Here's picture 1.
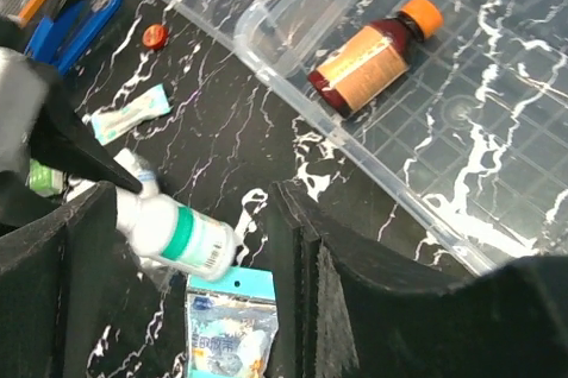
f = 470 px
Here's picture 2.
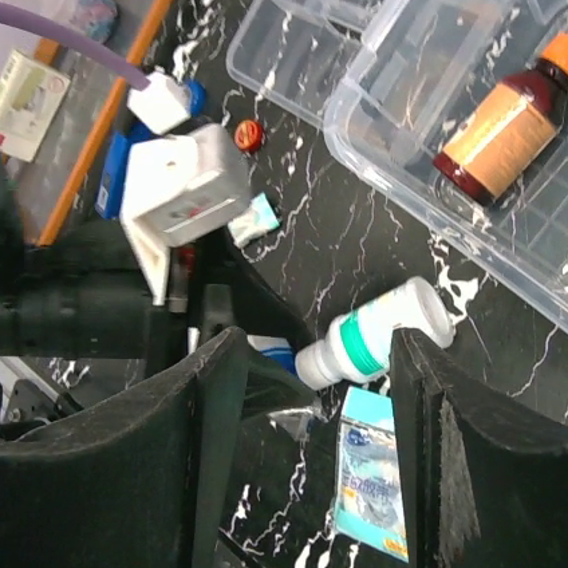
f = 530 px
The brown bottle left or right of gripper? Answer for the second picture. Right
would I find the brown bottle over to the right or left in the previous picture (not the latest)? Right
